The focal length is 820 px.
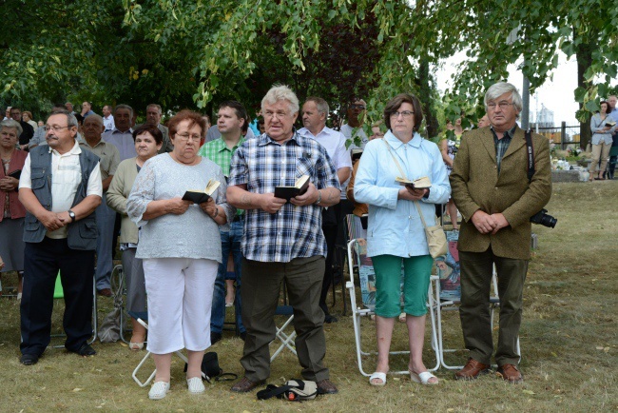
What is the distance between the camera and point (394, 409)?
533 centimetres

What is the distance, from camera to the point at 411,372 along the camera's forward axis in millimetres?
6062

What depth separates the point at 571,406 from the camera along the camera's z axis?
5324 mm

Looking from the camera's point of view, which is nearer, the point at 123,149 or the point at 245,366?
the point at 245,366

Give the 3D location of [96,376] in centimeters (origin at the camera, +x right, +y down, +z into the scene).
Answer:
(-162, 129, 626)

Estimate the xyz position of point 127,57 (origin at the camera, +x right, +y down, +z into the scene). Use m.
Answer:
(-2.63, -2.16, 11.90)

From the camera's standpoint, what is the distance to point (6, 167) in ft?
26.4

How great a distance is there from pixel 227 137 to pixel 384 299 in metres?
2.21

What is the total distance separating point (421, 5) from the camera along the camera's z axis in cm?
872

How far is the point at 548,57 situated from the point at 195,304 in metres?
3.61

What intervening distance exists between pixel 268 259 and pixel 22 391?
2.03 m

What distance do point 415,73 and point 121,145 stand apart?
12.0ft

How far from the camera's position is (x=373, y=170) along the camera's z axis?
5.99m

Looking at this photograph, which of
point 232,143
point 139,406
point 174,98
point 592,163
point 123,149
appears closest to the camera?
point 139,406

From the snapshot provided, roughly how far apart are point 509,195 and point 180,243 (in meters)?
2.38

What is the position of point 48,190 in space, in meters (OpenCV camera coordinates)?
(-2.13, -0.13, 6.71)

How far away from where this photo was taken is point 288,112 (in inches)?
224

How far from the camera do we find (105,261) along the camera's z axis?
801 centimetres

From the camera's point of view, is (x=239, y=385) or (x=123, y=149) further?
(x=123, y=149)

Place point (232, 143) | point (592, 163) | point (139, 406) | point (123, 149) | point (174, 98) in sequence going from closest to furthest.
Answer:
point (139, 406), point (232, 143), point (123, 149), point (174, 98), point (592, 163)

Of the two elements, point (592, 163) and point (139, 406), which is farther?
point (592, 163)

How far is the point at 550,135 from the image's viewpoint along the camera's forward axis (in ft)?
110

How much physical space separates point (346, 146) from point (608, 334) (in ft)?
10.2
